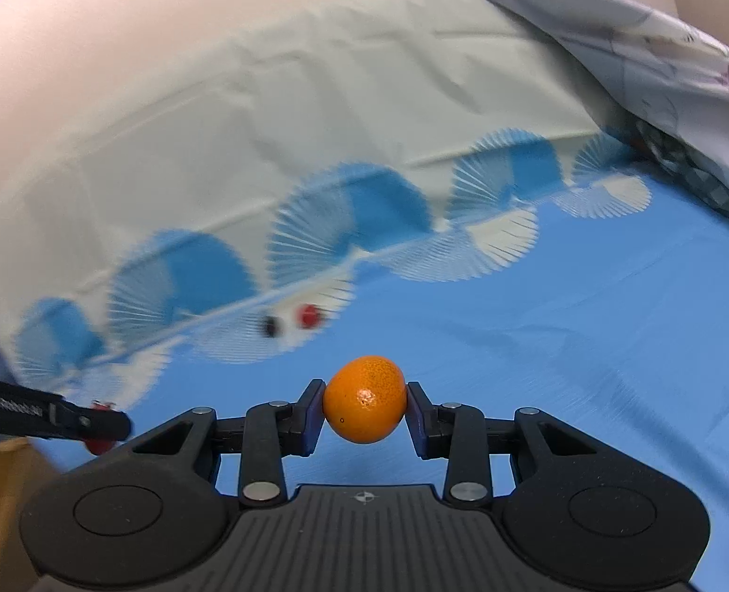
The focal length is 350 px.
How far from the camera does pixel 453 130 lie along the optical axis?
51.1cm

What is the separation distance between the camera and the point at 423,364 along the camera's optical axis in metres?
0.343

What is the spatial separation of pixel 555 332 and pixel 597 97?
0.566 m

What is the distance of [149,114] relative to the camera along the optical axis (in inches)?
16.45

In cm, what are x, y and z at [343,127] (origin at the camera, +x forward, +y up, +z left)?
(48.4, 25.2, 3.2)

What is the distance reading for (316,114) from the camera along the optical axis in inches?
18.60

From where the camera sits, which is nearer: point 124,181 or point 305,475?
point 305,475

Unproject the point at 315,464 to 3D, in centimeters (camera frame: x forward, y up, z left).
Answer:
(27.9, -14.6, 4.3)

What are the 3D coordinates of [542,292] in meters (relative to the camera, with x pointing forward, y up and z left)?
(0.371, 0.006, -0.206)

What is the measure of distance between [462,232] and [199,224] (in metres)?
0.404

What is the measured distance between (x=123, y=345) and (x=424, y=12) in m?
0.768

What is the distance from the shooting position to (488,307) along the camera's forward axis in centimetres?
38.0

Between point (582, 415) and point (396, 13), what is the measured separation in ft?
2.013

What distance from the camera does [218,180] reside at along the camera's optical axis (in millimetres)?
475

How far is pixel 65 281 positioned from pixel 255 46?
50.2cm

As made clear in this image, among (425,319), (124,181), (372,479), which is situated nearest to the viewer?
(372,479)

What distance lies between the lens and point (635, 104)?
0.475 meters

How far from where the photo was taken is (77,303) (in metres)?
0.463

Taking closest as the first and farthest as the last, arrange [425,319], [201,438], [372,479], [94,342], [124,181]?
[201,438] < [372,479] < [425,319] < [124,181] < [94,342]

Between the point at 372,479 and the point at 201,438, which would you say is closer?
the point at 201,438

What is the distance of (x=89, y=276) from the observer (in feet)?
1.505

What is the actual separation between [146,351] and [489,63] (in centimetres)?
76.1

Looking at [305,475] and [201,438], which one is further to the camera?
[305,475]
